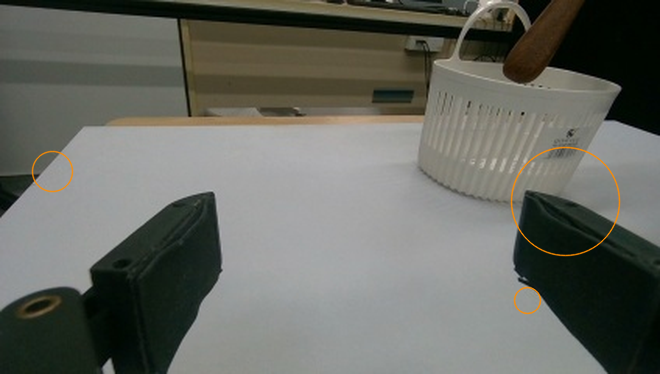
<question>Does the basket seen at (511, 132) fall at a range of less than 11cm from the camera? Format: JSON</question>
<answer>{"estimate": false}</answer>
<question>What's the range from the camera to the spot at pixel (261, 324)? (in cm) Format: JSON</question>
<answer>{"estimate_cm": 16.7}</answer>
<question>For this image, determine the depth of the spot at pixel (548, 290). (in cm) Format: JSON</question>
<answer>{"estimate_cm": 8.4}</answer>
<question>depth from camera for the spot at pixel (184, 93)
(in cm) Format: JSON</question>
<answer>{"estimate_cm": 129.8}</answer>
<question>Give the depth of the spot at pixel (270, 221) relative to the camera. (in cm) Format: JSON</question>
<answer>{"estimate_cm": 24.3}</answer>
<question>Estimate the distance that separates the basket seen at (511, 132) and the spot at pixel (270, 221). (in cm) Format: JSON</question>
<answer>{"estimate_cm": 19.8}</answer>
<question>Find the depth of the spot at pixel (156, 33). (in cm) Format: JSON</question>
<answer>{"estimate_cm": 116.9}</answer>
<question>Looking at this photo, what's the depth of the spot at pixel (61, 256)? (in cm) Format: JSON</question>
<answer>{"estimate_cm": 19.5}</answer>
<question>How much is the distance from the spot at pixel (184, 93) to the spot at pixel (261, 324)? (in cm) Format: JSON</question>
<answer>{"estimate_cm": 131.9}</answer>
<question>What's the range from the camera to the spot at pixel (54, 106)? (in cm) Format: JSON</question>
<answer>{"estimate_cm": 116.5}</answer>
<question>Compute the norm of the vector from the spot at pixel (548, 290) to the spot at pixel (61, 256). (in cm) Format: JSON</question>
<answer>{"estimate_cm": 23.9}</answer>
